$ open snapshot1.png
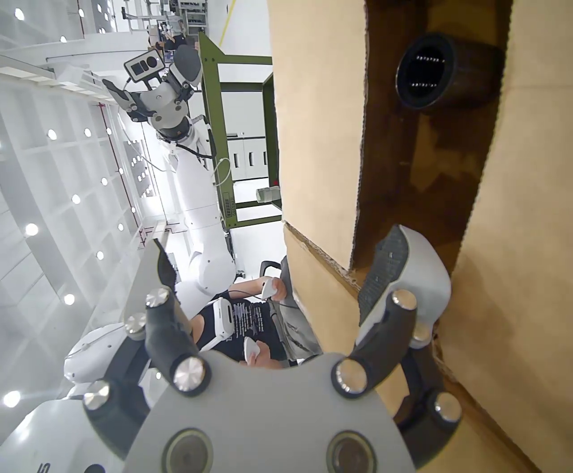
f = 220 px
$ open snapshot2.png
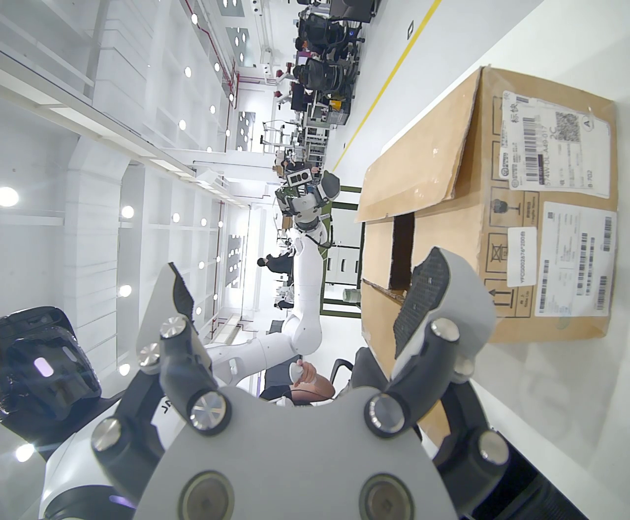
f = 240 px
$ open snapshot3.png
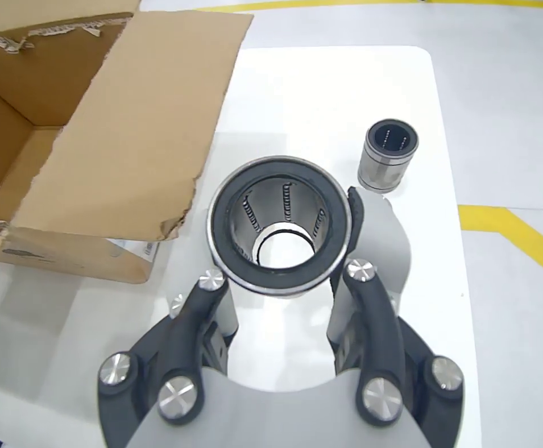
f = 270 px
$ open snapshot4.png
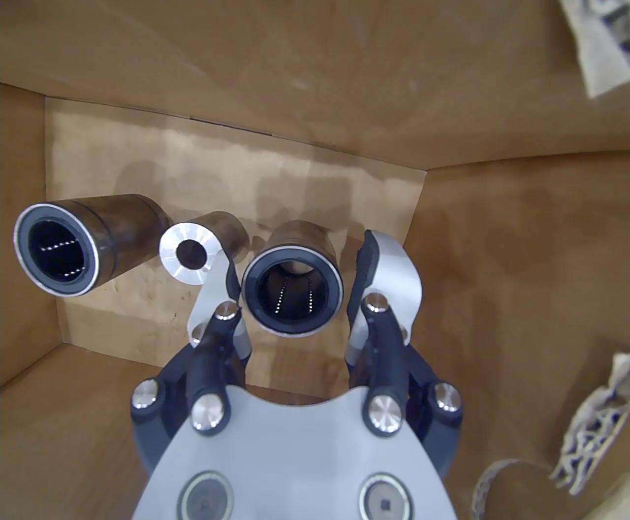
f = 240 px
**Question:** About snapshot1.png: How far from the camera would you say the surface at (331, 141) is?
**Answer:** 5.3 inches

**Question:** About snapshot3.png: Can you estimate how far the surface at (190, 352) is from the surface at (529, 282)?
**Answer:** 42.7 inches

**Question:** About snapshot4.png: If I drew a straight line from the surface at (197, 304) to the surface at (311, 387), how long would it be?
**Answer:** 6.6 inches

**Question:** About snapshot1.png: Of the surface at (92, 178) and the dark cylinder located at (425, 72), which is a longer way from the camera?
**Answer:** the surface at (92, 178)

